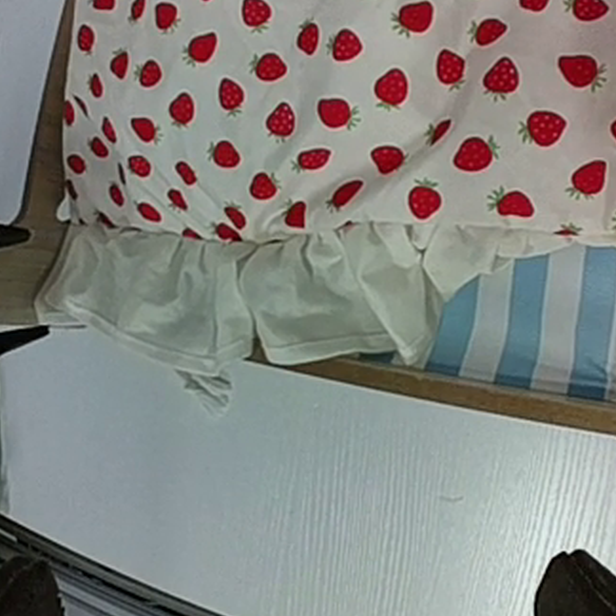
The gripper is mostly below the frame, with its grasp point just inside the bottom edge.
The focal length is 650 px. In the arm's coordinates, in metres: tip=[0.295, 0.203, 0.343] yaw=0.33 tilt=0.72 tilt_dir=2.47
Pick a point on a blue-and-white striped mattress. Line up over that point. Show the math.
Blue-and-white striped mattress: at (577, 322)
Where the gripper would land: (509, 421)
Gap right in the image ≈ 0.035 m
Gap up in the image ≈ 0.048 m
Image right, in the arm's axes = (cos(yaw), sin(yaw)) = (cos(0.33), sin(0.33)) = (0.946, 0.324)
Image up, in the arm's axes = (-sin(yaw), cos(yaw)) = (-0.324, 0.946)
Move = gap right × image right + gap up × image up = 0.035 × (0.946, 0.324) + 0.048 × (-0.324, 0.946) = (0.018, 0.057) m
Goal = tip + move = (0.295, 0.203) + (0.018, 0.057) = (0.313, 0.260) m
Length of the move = √(0.018² + 0.057²) = 0.060 m
Already lined up (within 0.02 m)? 0.060 ≥ 0.02, so no
